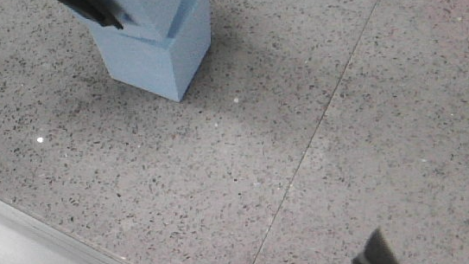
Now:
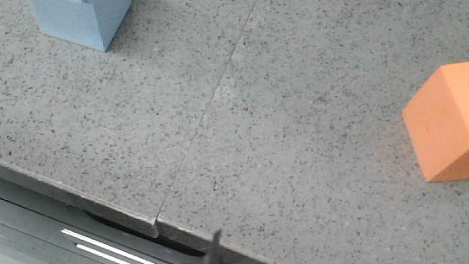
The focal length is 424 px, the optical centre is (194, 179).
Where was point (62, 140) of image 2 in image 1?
[128, 207]
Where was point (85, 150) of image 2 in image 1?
[152, 220]
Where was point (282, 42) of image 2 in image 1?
[388, 95]
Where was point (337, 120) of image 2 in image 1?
[458, 201]
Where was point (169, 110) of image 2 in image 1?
[249, 176]
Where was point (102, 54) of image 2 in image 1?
[176, 105]
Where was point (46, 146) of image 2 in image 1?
[110, 213]
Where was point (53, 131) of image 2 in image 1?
[118, 195]
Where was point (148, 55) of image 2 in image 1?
[228, 108]
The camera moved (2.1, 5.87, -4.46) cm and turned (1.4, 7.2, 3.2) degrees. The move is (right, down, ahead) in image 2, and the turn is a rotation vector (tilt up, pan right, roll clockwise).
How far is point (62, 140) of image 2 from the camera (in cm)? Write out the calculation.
In image 1: (128, 207)
Lens distortion: small
With the camera's turn undone = (128, 207) rotated by (-1.4, -7.2, -3.2) degrees = (74, 224)
Parallax in y = 224 - 140 = 84 px
Pixels from centre = 224 - 179 = 45 px
Depth = (focal length × move down - pixels from centre × move ahead) / parallax = (424 × 5.87 - 45 × (-4.46)) / 84 = (2488.88 - (-200.7)) / 84 = 2689.58 / 84 = 32.0 cm
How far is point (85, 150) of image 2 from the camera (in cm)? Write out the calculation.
In image 1: (152, 220)
Lens distortion: small
With the camera's turn undone = (152, 220) rotated by (-1.4, -7.2, -3.2) degrees = (100, 235)
Parallax in y = 235 - 150 = 85 px
Pixels from centre = 235 - 179 = 56 px
Depth = (focal length × move down - pixels from centre × move ahead) / parallax = (424 × 5.87 - 56 × (-4.46)) / 85 = (2488.88 - (-249.76)) / 85 = 2738.64 / 85 = 32.2 cm
